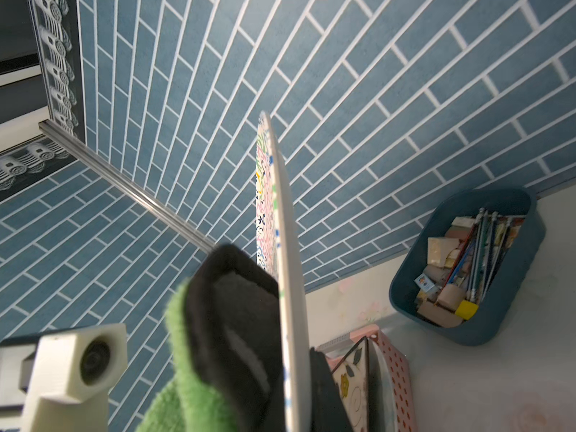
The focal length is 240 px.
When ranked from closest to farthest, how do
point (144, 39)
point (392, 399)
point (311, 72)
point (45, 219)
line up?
point (392, 399) → point (311, 72) → point (144, 39) → point (45, 219)

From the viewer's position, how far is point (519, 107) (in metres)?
0.345

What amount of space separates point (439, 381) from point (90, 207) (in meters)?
0.935

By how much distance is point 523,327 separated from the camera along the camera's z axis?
0.987 feet

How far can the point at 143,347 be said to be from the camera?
67.3cm

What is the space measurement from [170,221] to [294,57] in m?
0.652

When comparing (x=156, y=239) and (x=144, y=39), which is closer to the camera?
(x=144, y=39)

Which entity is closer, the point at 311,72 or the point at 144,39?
the point at 311,72

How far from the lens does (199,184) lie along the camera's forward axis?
717 mm

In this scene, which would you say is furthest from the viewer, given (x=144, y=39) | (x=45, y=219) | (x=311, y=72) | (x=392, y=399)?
(x=45, y=219)

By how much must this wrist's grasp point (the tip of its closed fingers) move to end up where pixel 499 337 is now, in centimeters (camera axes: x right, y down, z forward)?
(28.4, 10.1, 22.1)

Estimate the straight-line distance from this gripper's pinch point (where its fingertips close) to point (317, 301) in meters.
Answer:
0.689

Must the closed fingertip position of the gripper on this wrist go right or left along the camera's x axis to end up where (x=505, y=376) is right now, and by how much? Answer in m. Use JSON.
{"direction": "right", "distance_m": 0.266}

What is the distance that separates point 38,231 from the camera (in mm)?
650

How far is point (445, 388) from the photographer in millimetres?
328

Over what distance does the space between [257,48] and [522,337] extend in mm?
564

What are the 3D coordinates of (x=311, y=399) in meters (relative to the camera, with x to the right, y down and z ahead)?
(0.007, 0.048, 0.066)

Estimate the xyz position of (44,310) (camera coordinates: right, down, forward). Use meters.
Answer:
(-0.580, 0.210, 0.594)

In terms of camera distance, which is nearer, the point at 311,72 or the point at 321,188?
the point at 311,72

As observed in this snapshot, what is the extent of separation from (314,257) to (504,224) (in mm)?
466

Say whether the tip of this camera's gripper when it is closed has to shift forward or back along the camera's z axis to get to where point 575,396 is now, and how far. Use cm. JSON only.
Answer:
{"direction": "forward", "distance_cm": 13.6}

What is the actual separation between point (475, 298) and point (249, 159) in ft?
1.663

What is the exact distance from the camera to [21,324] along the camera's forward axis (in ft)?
1.843

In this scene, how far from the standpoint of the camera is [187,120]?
0.585 m

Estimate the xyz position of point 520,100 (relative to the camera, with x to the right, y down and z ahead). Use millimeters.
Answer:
(334, -155, 340)

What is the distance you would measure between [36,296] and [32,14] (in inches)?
22.56

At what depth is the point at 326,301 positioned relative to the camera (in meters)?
0.708
